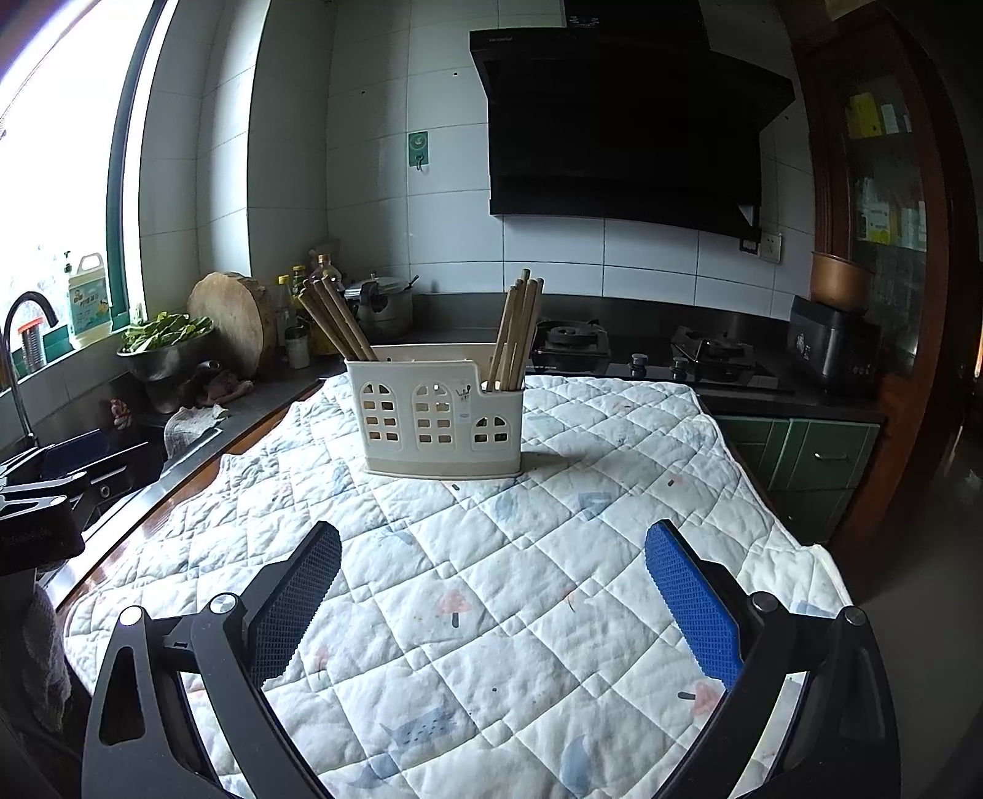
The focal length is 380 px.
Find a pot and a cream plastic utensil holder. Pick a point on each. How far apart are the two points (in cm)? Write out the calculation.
Pot: at (380, 303), depth ≈ 99.3 cm
Cream plastic utensil holder: at (424, 414), depth ≈ 39.6 cm
Gap in the image plane ≈ 39.4 cm
Depth gap = 99.3 - 39.6 = 59.7 cm
Distance = √(gap in the image plane² + depth gap²) = √(39.4² + 59.7²) = 71.5 cm
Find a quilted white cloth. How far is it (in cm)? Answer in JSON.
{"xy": [493, 641], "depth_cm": 23.9}
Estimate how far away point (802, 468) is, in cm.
71.9
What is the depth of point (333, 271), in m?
0.905
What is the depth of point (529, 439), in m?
0.510
